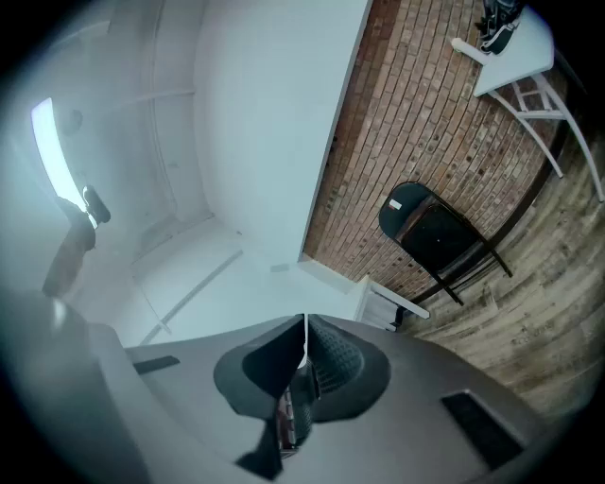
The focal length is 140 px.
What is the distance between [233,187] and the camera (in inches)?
52.87

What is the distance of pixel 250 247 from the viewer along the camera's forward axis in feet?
5.532

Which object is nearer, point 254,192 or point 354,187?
point 354,187

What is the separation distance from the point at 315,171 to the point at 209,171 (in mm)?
1373

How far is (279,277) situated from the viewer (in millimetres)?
1477

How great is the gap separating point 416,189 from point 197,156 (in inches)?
86.95

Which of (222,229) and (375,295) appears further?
(222,229)

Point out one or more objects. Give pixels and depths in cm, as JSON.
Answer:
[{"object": "chair", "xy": [436, 234], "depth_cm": 69.4}]

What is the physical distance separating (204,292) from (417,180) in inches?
78.26

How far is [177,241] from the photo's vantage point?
1.515m

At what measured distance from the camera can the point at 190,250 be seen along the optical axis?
148.0 centimetres

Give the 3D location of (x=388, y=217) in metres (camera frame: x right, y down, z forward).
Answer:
(0.552, -0.176, 0.882)

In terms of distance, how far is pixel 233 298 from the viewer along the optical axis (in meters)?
1.261

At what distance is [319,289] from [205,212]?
1.988 metres

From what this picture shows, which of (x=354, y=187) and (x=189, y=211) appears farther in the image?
(x=189, y=211)

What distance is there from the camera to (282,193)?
1095mm

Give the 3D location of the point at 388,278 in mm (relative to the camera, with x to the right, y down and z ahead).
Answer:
(774, 328, 1228)

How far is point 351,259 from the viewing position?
1336 millimetres
